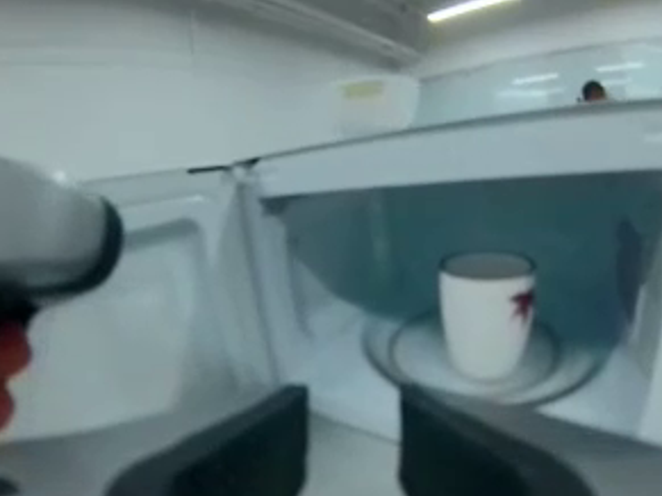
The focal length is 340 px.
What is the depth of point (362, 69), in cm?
485.1
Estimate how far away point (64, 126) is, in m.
2.182
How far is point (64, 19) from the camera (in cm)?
210.8
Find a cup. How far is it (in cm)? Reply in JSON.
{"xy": [485, 290], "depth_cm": 23.5}
